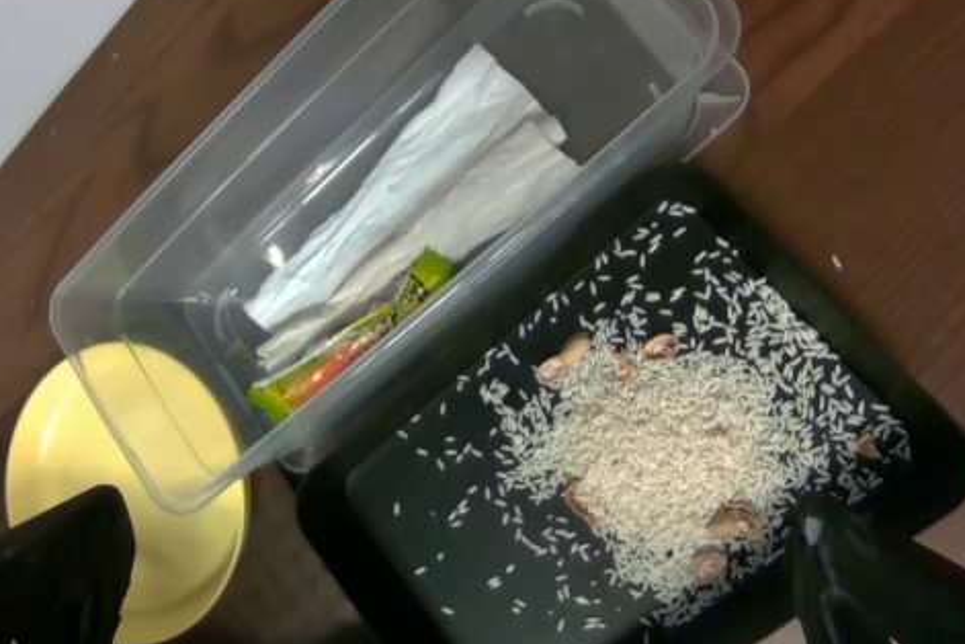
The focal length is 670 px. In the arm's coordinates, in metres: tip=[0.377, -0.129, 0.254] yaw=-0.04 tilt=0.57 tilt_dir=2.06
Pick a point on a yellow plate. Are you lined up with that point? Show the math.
Yellow plate: at (68, 460)
Going straight down, the gripper lands at: (610, 402)
Offset right in the picture ≈ -0.356 m
Offset up in the picture ≈ -0.051 m
Picture right, in the arm's axes = (cos(yaw), sin(yaw)) = (cos(-0.04), sin(-0.04)) = (0.999, -0.040)
Picture up, in the arm's axes = (-sin(yaw), cos(yaw)) = (0.040, 0.999)
Move = offset right · picture right + offset up · picture up = -0.356 · (0.999, -0.040) + (-0.051) · (0.040, 0.999) = (-0.358, -0.037) m
New position = tip + move = (0.377, -0.129) + (-0.358, -0.037) = (0.019, -0.166) m
Distance to move = √((-0.358)² + (-0.037)²) = 0.360 m
Lined up (within 0.02 m)? 0.360 ≥ 0.02, so no
